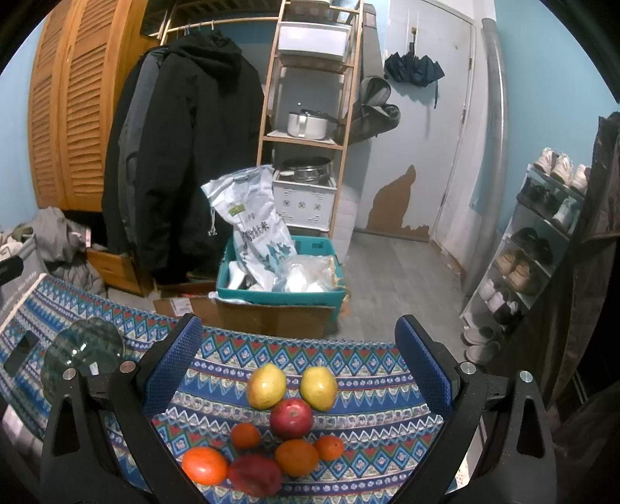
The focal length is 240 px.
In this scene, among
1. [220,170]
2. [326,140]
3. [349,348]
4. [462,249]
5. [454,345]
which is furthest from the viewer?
[462,249]

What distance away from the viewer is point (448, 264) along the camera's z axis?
1532mm

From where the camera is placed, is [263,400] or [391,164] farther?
[391,164]

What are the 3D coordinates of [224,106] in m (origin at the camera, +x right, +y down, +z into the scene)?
(-0.241, -0.466, 0.642)

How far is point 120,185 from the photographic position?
1.837ft

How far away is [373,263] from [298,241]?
0.782 meters

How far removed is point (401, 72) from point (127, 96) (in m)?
1.424

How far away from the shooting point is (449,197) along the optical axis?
1.540 m

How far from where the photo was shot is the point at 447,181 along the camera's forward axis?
1.522 meters

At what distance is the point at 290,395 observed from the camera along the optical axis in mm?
370

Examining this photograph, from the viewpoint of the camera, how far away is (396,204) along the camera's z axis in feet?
5.413

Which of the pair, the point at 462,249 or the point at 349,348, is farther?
the point at 462,249

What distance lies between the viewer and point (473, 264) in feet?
3.921

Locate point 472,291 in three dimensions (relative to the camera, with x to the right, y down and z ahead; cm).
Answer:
(107.4, 25.4, 118.7)

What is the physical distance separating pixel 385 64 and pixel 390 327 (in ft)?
4.938

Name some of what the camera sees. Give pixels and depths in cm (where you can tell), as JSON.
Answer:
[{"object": "shoe rack", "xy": [542, 240]}, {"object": "teal bin", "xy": [281, 271], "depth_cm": 66.8}, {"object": "wooden shelf", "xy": [303, 141], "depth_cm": 74.6}, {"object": "tomato-red fruit", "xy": [204, 465]}, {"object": "darker red apple", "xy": [254, 475]}]

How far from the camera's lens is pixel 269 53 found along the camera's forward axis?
80.4 cm

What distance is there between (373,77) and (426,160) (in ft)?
3.380
